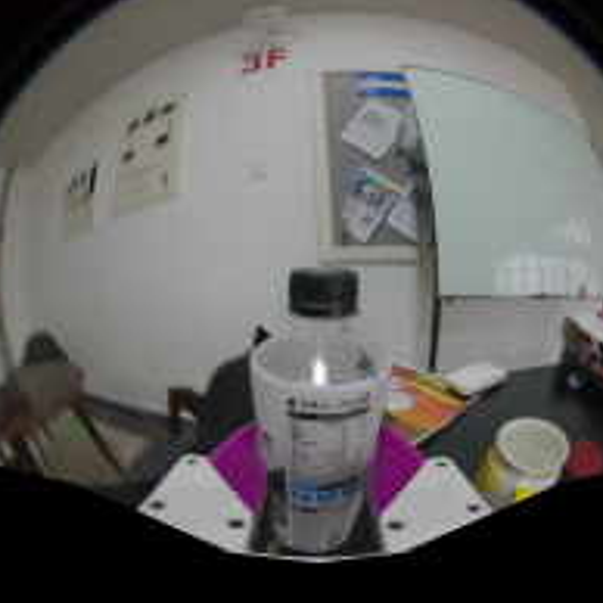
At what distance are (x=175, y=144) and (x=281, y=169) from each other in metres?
0.652

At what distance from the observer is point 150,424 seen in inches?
59.84

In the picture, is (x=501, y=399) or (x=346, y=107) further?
(x=346, y=107)

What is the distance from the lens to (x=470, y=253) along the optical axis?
67.2 cm

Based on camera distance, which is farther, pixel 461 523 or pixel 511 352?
pixel 511 352

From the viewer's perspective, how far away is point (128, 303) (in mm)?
1397

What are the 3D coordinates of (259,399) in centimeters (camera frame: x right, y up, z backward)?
(-1.6, -3.7, -9.8)

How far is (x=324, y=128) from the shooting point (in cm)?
105.1

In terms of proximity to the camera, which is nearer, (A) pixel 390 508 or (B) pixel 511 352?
(A) pixel 390 508

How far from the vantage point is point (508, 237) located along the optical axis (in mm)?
642

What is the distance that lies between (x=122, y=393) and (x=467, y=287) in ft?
6.846

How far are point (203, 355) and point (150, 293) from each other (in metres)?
0.464

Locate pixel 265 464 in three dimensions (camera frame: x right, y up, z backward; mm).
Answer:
(-17, -71, -103)

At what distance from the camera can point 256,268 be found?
123.0cm

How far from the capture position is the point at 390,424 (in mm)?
333

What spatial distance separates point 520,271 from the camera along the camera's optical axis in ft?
2.097

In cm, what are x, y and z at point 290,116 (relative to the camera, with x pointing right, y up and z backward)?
(-6.6, 89.0, -108.2)

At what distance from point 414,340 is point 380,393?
3.814ft

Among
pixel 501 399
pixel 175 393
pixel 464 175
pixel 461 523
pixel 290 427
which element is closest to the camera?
pixel 461 523

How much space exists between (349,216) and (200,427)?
0.966 m

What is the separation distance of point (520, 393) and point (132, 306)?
1.758 m

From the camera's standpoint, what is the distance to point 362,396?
0.290ft

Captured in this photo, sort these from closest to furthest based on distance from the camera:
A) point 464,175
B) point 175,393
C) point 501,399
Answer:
point 501,399
point 464,175
point 175,393
